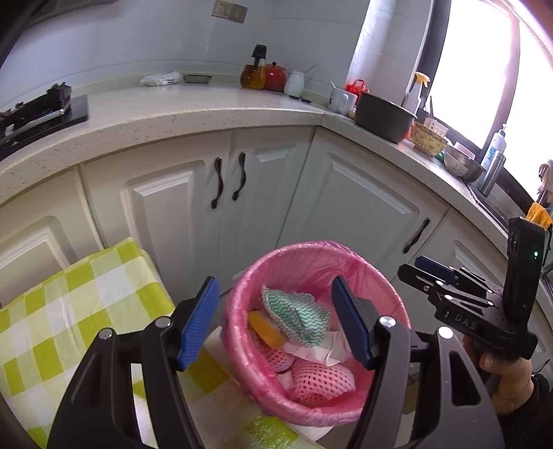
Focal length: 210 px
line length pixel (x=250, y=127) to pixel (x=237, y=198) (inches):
7.4
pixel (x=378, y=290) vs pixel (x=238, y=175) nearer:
pixel (x=378, y=290)
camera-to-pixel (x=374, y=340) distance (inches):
2.7
